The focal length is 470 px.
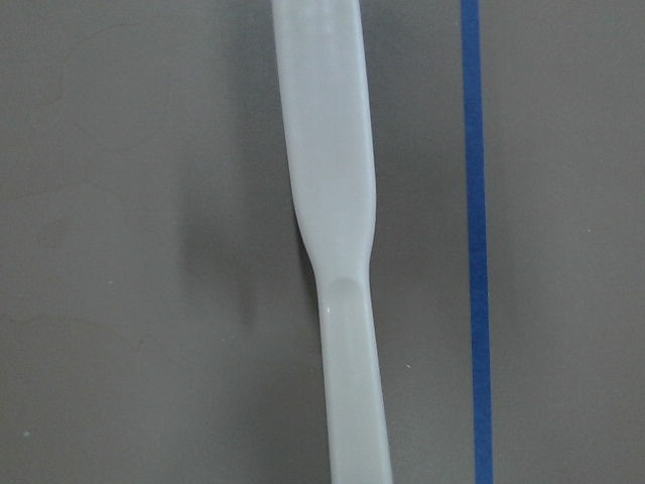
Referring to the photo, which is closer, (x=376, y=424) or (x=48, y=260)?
(x=376, y=424)

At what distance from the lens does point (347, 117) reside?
0.211 m

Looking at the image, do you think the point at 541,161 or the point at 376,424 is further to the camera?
the point at 541,161

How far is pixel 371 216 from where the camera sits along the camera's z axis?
0.716ft

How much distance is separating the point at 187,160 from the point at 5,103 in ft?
0.353

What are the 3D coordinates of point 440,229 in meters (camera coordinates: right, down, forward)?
(0.065, -0.006, 0.261)

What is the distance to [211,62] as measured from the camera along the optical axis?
0.850 ft

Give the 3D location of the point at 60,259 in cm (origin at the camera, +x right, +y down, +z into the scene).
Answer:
(-14.8, 1.1, 26.2)

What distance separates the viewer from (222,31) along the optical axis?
10.18 inches

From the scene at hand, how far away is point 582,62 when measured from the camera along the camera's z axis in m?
0.259

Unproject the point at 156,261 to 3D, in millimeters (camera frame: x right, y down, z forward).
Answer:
(-94, 12, 261)

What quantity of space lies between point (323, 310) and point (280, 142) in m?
0.103

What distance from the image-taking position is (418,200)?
0.854ft

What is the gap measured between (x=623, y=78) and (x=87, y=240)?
0.313 metres

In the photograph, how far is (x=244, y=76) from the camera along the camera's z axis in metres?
0.259

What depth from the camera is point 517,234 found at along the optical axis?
0.261 meters

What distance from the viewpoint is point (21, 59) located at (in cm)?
25.9

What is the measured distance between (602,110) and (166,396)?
29.2 cm

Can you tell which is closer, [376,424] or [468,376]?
[376,424]
